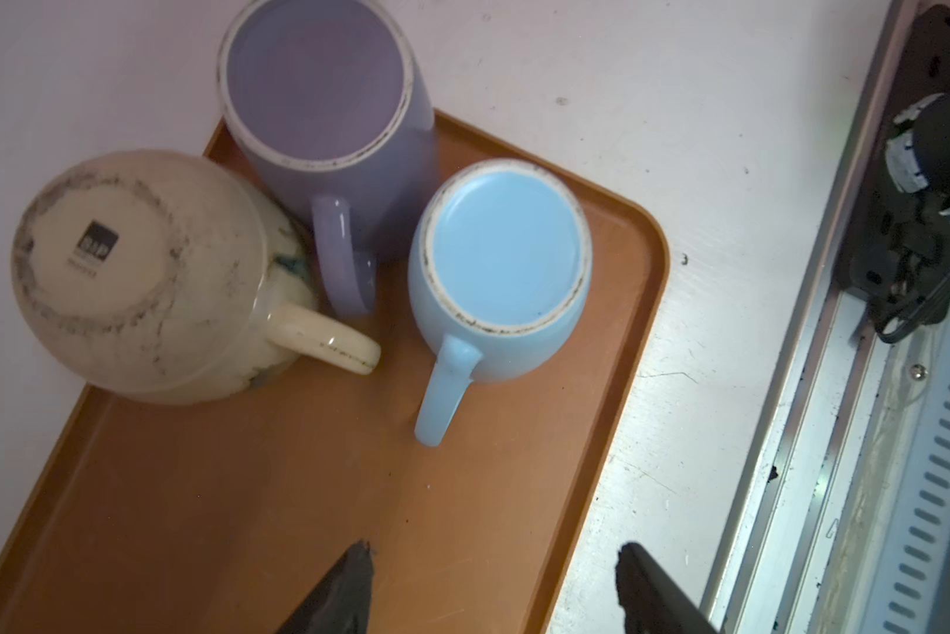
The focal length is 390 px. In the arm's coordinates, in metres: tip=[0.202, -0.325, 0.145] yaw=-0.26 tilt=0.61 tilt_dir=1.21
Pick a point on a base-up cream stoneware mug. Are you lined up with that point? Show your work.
Base-up cream stoneware mug: pixel (130, 263)
Where the gripper would land if it went straight down: (478, 474)
Gap right in the picture ≈ -0.123 m
Gap up in the picture ≈ 0.082 m
Picture right, in the arm's axes = (cos(yaw), sin(yaw)) = (cos(-0.26), sin(-0.26)) = (0.966, -0.257)
Picture up, in the arm's axes = (-sin(yaw), cos(yaw)) = (0.257, 0.966)
Move = gap right * picture right + gap up * picture up = -0.123 * (0.966, -0.257) + 0.082 * (0.257, 0.966) = (-0.098, 0.111) m
New position = tip + move = (0.202, -0.325) + (-0.098, 0.111) = (0.104, -0.214) m
Distance to move = sqrt((-0.098)^2 + 0.111^2) = 0.148 m
Lined up (within 0.02 m)? 0.148 >= 0.02, so no
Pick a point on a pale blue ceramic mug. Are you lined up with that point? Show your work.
Pale blue ceramic mug: pixel (504, 243)
Where the gripper would land if it went straight down: (478, 474)
Gap right in the picture ≈ 0.006 m
Gap up in the picture ≈ 0.086 m
Picture right, in the arm's axes = (cos(yaw), sin(yaw)) = (cos(-0.26), sin(-0.26)) = (0.966, -0.257)
Picture up, in the arm's axes = (-sin(yaw), cos(yaw)) = (0.257, 0.966)
Move = gap right * picture right + gap up * picture up = 0.006 * (0.966, -0.257) + 0.086 * (0.257, 0.966) = (0.028, 0.082) m
New position = tip + move = (0.202, -0.325) + (0.028, 0.082) = (0.230, -0.243) m
Distance to move = sqrt(0.028^2 + 0.082^2) = 0.087 m
Lined up (within 0.02 m)? 0.087 >= 0.02, so no
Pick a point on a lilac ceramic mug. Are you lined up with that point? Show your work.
Lilac ceramic mug: pixel (318, 79)
Where the gripper would land if it went straight down: (478, 474)
Gap right in the picture ≈ -0.063 m
Gap up in the picture ≈ 0.152 m
Picture right, in the arm's axes = (cos(yaw), sin(yaw)) = (cos(-0.26), sin(-0.26)) = (0.966, -0.257)
Picture up, in the arm's axes = (-sin(yaw), cos(yaw)) = (0.257, 0.966)
Move = gap right * picture right + gap up * picture up = -0.063 * (0.966, -0.257) + 0.152 * (0.257, 0.966) = (-0.022, 0.163) m
New position = tip + move = (0.202, -0.325) + (-0.022, 0.163) = (0.180, -0.162) m
Distance to move = sqrt((-0.022)^2 + 0.163^2) = 0.164 m
Lined up (within 0.02 m)? 0.164 >= 0.02, so no
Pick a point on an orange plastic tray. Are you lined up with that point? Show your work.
Orange plastic tray: pixel (204, 518)
Where the gripper would land if it went straight down: (478, 474)
Gap right in the picture ≈ -0.147 m
Gap up in the picture ≈ -0.019 m
Picture right, in the arm's axes = (cos(yaw), sin(yaw)) = (cos(-0.26), sin(-0.26)) = (0.966, -0.257)
Picture up, in the arm's axes = (-sin(yaw), cos(yaw)) = (0.257, 0.966)
Move = gap right * picture right + gap up * picture up = -0.147 * (0.966, -0.257) + (-0.019) * (0.257, 0.966) = (-0.147, 0.019) m
New position = tip + move = (0.202, -0.325) + (-0.147, 0.019) = (0.055, -0.306) m
Distance to move = sqrt((-0.147)^2 + 0.019^2) = 0.148 m
Lined up (within 0.02 m)? 0.148 >= 0.02, so no
